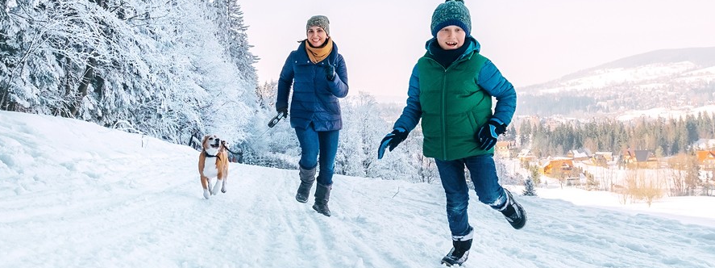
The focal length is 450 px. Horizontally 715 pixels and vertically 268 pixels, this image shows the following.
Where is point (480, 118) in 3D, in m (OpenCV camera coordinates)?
(0.82, -0.11, 3.06)

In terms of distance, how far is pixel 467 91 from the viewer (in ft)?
9.90

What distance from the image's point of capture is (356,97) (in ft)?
116

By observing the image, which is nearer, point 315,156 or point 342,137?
point 315,156

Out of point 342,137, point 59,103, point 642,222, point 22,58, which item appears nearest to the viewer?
point 642,222

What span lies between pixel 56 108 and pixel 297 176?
6.55 m

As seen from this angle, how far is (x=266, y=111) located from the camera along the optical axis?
37.3 metres

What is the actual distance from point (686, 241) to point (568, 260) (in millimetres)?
1604

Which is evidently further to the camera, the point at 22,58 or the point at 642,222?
the point at 22,58

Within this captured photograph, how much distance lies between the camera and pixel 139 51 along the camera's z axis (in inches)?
450

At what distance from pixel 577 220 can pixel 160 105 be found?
45.5 feet

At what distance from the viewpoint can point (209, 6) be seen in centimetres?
2628

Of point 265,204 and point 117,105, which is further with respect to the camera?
point 117,105

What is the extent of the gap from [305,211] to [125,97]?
10929 millimetres

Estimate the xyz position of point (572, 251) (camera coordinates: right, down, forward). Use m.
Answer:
(1.72, 0.94, 3.71)

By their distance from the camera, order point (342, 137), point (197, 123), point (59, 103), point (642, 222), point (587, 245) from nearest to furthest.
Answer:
point (587, 245) → point (642, 222) → point (59, 103) → point (197, 123) → point (342, 137)

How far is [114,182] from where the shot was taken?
5.94 metres

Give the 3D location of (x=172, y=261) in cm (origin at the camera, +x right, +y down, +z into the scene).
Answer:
(-118, 81, 287)

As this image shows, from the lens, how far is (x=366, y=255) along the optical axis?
3185 millimetres

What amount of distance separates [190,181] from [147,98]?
7973mm

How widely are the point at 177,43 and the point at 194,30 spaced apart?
3.10 m

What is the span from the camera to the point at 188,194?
6.03 meters

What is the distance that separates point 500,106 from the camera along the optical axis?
3.11m
